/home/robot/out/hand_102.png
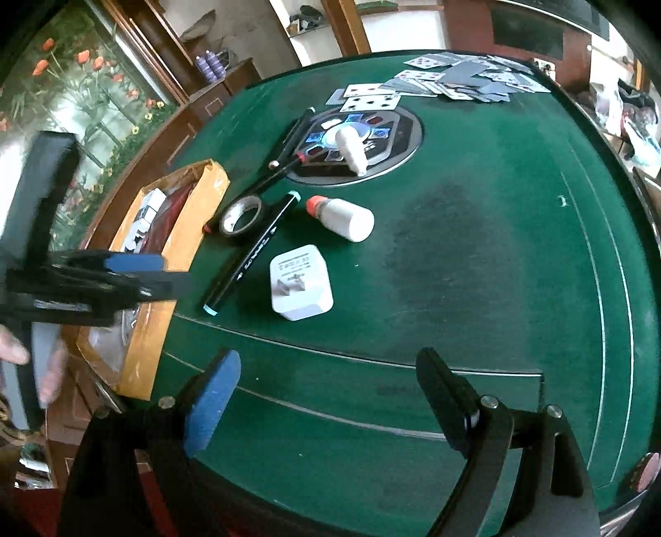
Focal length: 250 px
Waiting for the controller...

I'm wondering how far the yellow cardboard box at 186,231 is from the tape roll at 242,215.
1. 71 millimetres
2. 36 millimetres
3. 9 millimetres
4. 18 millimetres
1
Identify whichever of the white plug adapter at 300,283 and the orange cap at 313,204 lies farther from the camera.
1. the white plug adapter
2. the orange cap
2
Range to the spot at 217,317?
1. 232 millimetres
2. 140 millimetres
1
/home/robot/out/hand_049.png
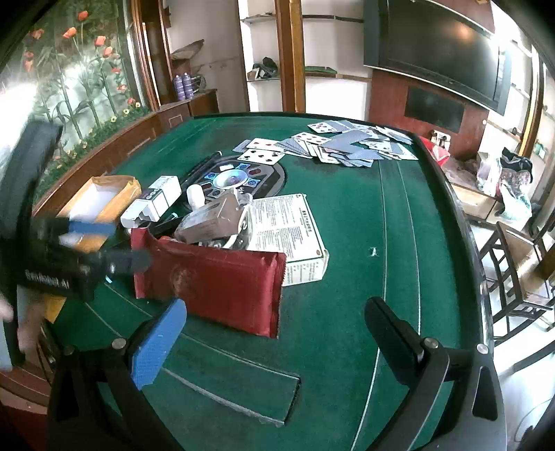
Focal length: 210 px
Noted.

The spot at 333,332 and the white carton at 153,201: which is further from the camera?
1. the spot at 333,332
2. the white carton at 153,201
2
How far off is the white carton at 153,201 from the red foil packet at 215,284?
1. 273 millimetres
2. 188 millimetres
2
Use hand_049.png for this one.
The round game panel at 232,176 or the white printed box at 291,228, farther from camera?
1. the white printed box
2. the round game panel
2
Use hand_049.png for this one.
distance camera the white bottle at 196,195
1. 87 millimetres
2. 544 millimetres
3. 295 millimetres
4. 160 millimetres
3
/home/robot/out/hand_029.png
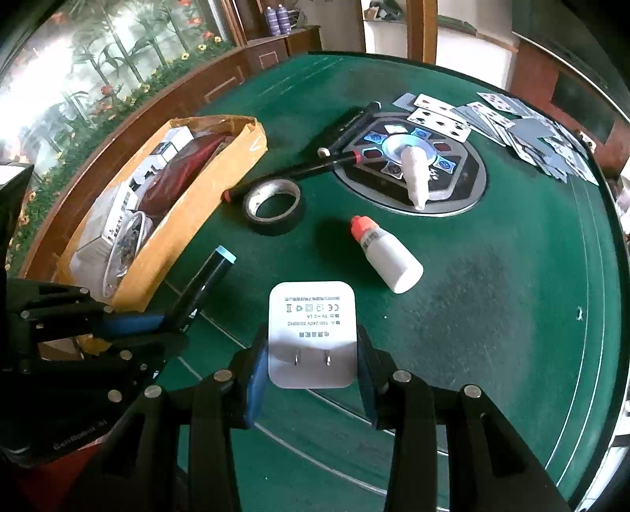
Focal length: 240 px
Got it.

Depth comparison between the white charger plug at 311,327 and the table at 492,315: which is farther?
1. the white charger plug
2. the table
2
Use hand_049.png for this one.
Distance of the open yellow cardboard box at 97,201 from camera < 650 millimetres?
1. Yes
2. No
1
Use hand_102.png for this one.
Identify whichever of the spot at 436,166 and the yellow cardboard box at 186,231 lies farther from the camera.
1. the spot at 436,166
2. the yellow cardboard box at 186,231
2
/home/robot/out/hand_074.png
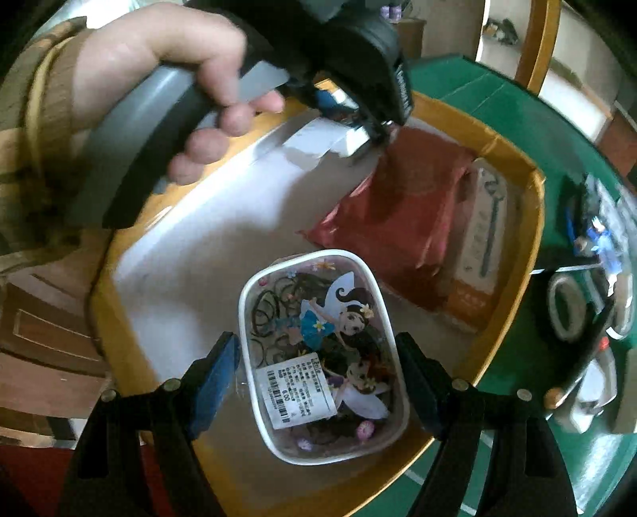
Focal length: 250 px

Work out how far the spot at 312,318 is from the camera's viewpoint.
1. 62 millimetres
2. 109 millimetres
2
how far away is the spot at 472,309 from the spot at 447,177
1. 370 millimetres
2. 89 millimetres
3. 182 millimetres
2
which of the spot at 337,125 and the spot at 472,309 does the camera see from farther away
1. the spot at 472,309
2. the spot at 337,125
2
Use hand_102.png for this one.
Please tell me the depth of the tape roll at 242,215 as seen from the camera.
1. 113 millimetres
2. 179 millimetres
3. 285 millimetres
3
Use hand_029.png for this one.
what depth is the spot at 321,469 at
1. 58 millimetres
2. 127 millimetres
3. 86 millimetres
2
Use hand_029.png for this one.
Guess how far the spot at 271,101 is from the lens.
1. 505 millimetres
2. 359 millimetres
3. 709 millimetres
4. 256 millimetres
2
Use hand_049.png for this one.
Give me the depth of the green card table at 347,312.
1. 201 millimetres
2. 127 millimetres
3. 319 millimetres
1
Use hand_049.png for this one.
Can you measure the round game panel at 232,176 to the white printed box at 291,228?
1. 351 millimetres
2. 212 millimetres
2
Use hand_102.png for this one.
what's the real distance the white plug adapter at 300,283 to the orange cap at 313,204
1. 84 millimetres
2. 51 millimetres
1
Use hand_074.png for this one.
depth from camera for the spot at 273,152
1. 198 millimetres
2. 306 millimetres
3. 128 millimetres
1
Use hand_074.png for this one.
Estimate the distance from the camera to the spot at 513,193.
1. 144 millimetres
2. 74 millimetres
1
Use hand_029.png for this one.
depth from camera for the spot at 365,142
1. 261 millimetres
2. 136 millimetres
1
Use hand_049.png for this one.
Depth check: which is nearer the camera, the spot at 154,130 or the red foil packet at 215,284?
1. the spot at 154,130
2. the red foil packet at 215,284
2
